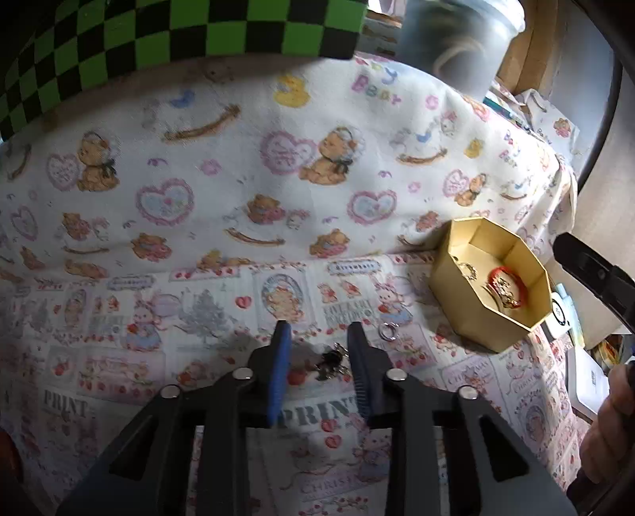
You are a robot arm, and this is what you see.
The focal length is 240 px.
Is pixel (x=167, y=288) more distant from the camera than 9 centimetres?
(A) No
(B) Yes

B

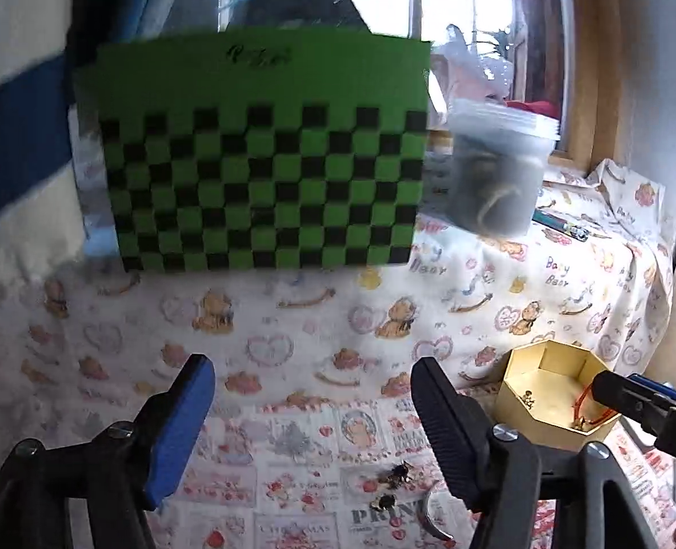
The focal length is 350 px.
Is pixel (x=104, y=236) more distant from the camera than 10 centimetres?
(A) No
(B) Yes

B

